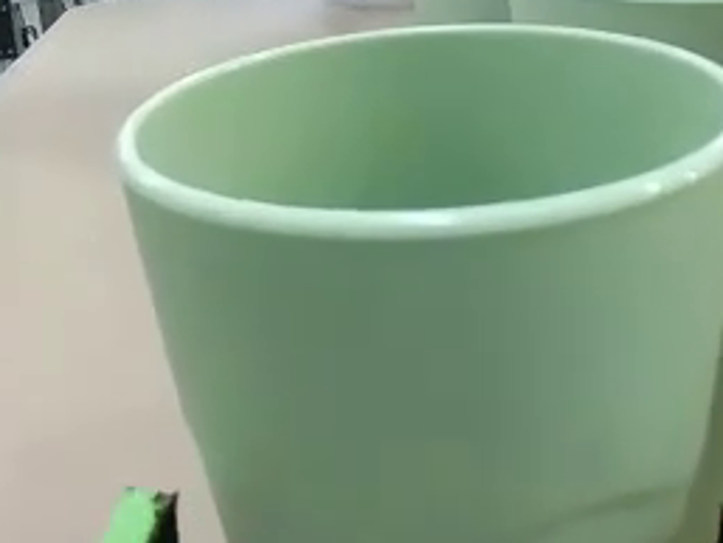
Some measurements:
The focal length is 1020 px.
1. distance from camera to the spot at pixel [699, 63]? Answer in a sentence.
The camera is separated from the spot at pixel [699, 63] by 14.6 centimeters.
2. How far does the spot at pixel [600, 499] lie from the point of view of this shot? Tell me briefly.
The spot at pixel [600, 499] sits 12.4 centimeters from the camera.
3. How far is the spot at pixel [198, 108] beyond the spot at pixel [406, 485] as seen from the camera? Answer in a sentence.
Compared with the spot at pixel [406, 485], the spot at pixel [198, 108] is farther from the lens by 3.7 centimeters.
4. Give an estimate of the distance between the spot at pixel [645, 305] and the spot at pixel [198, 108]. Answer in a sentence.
The actual distance between the spot at pixel [645, 305] and the spot at pixel [198, 108] is close to 7.8 centimeters.
